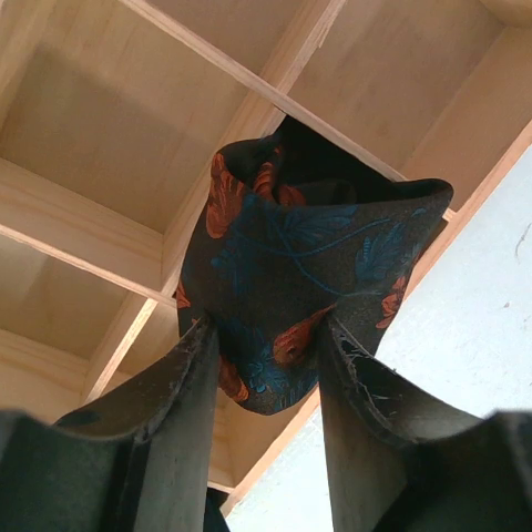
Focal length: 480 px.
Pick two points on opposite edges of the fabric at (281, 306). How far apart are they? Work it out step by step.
Physical size ~ 8.5 cm
Edges: (242, 406), (342, 152)
Apparent size = sqrt((342 - 242)**2 + (406 - 152)**2) = 273 px
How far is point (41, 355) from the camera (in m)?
0.213
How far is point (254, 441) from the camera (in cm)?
21.5
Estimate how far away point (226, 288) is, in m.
0.129
